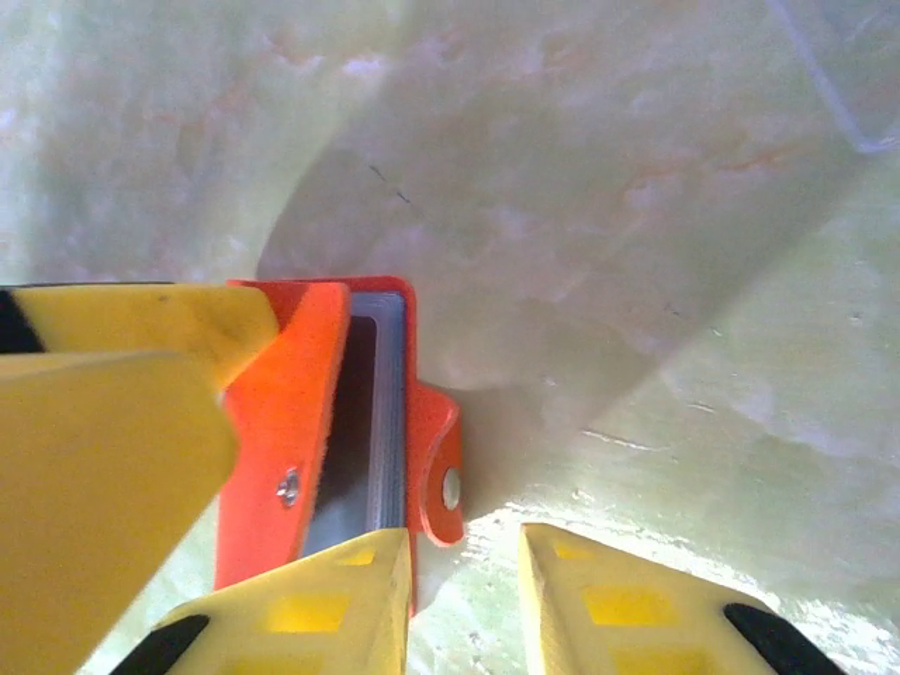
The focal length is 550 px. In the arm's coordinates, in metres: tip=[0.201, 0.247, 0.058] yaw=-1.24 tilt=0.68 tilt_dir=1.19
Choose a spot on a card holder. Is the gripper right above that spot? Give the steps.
Card holder: pixel (288, 423)
Going straight down, the gripper lands at: (565, 483)
Gap right in the picture ≈ -0.063 m
Gap up in the picture ≈ 0.015 m
Picture right, in the arm's axes = (cos(yaw), sin(yaw)) = (cos(-1.24), sin(-1.24)) = (0.325, -0.946)
Picture up, in the arm's axes = (-sin(yaw), cos(yaw)) = (0.946, 0.325)
Move = gap right · picture right + gap up · picture up = -0.063 · (0.325, -0.946) + 0.015 · (0.946, 0.325) = (-0.006, 0.064) m
Target = tip + move = (0.201, 0.247) + (-0.006, 0.064) = (0.195, 0.311) m
Length of the move = √((-0.006)² + 0.064²) = 0.064 m
Lined up (within 0.02 m)? 0.064 ≥ 0.02, so no
